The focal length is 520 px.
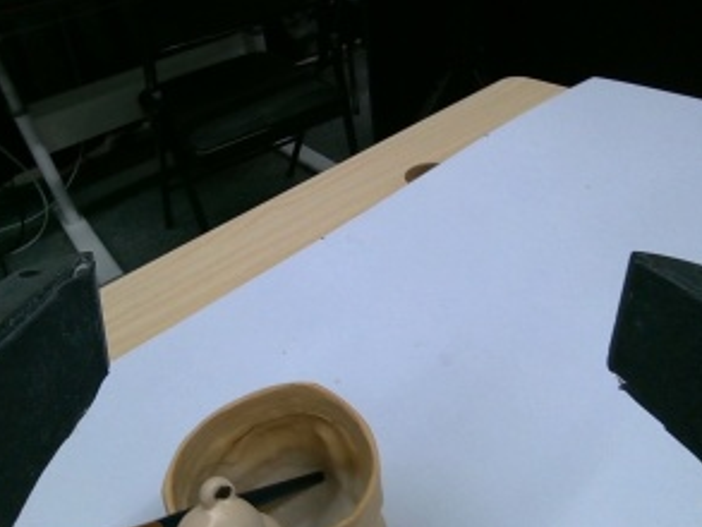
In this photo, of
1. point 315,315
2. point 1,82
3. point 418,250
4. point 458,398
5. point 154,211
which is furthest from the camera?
point 154,211

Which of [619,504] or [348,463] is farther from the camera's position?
[619,504]

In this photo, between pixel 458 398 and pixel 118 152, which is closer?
pixel 458 398

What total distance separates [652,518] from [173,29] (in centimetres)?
98.0

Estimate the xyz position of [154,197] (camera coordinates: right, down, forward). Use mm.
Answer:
(-656, -220, 1699)

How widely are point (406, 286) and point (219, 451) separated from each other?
18.7 centimetres

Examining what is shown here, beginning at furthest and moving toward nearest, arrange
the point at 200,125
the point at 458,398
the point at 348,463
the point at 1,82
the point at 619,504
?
the point at 1,82 > the point at 200,125 > the point at 458,398 > the point at 619,504 > the point at 348,463

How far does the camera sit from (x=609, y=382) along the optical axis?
290mm

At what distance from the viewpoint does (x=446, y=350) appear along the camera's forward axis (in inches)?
12.27

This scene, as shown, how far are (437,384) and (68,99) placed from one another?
1.496 meters

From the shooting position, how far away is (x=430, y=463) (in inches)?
10.18

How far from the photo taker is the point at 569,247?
1.233 ft

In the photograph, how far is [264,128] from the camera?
3.632 ft

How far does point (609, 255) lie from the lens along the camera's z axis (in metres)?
0.367

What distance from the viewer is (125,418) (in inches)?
11.25

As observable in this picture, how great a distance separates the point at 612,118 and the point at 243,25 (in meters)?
0.744

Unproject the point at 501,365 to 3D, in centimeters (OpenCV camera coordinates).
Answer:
(8.6, 5.8, 30.2)

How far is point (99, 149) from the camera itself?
1918mm

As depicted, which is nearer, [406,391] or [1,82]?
[406,391]

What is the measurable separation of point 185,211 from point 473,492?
1.515 meters

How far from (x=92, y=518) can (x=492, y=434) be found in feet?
0.666

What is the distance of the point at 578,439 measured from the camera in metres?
0.265

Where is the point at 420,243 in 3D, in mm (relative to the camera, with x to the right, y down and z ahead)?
(51, -15, 390)
